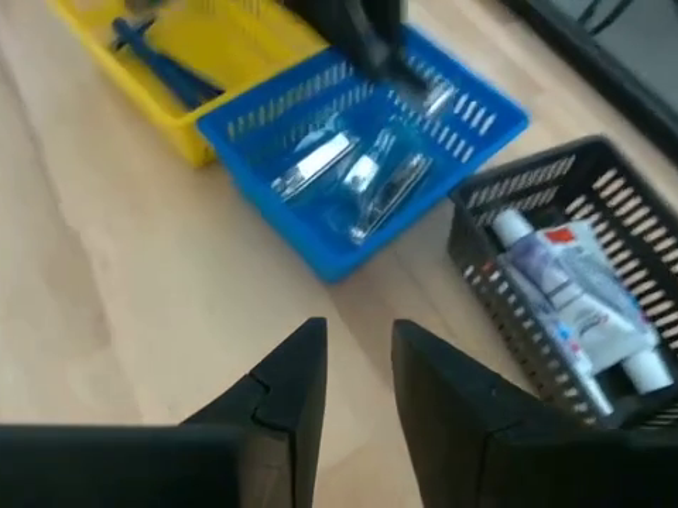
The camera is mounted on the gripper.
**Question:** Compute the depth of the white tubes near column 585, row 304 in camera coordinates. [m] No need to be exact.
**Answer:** About 0.25 metres.

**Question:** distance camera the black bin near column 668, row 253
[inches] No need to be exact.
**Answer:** That's 10 inches.

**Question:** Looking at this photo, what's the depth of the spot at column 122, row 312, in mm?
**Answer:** Looks like 238 millimetres.

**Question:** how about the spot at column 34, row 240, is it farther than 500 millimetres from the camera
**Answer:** nope

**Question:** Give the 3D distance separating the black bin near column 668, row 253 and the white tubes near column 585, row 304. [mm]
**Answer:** Somewhere around 52 millimetres.

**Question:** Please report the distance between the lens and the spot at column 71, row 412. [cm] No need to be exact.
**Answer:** Around 21 centimetres.

